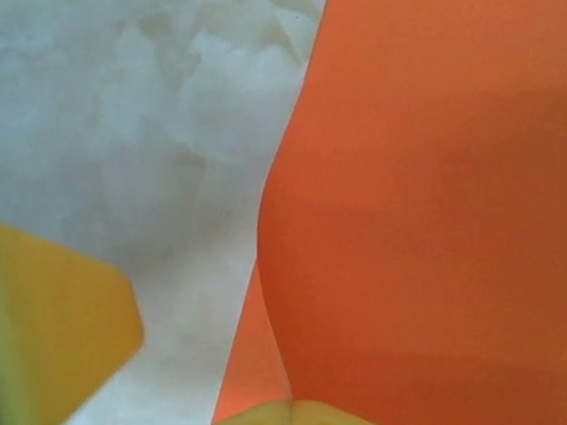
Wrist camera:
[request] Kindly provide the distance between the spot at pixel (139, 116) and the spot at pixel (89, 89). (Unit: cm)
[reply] approx. 1.7 cm
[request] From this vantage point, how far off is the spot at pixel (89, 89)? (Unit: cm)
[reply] approx. 15.5 cm
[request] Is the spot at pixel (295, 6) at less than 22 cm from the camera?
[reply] yes
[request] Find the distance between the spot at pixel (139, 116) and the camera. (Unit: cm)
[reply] approx. 15.0 cm
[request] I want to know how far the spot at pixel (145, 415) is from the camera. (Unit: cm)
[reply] approx. 15.0 cm
